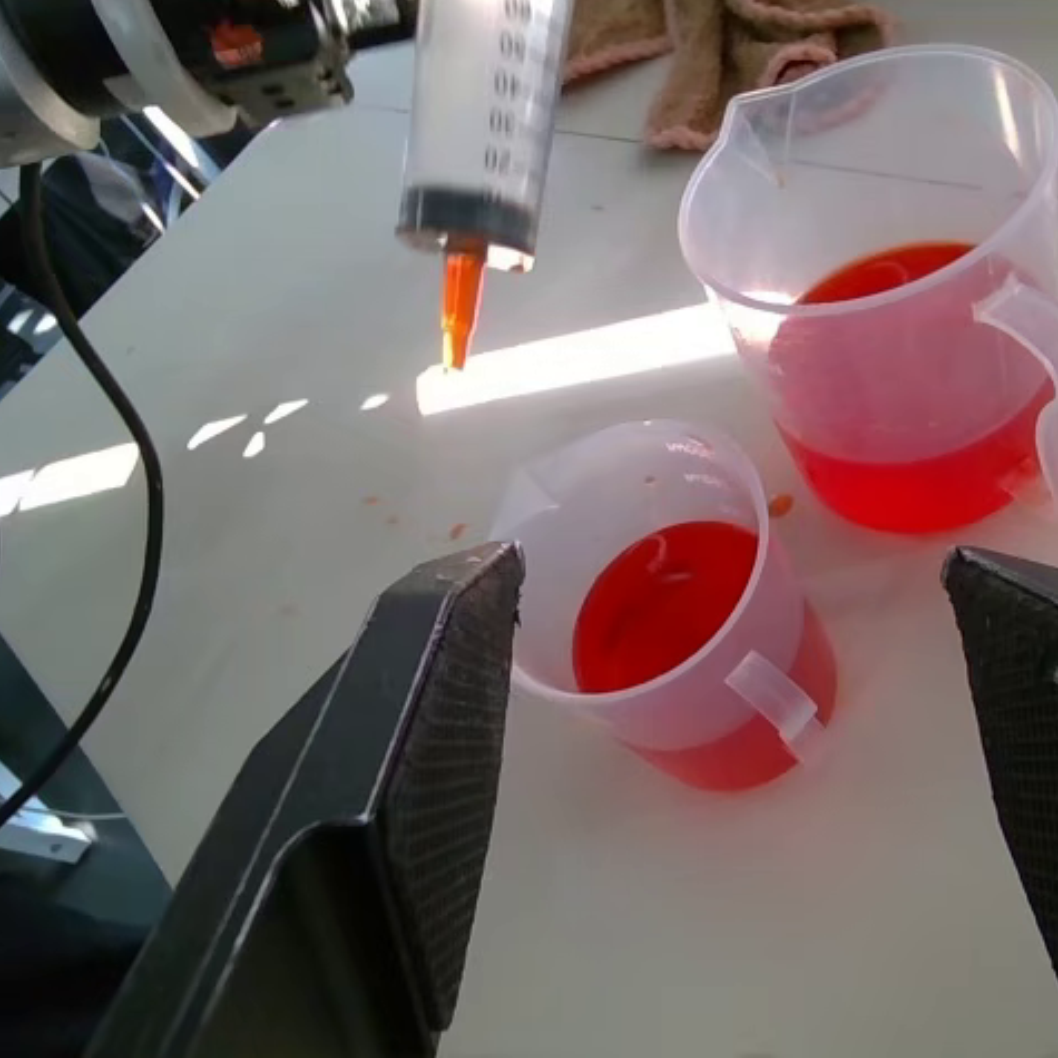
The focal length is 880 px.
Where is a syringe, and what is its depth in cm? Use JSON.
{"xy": [491, 45], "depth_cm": 18.2}
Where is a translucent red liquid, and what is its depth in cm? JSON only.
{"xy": [669, 591], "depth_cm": 25.0}
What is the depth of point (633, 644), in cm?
24.8
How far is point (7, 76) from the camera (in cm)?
21.0
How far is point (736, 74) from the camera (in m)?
0.434
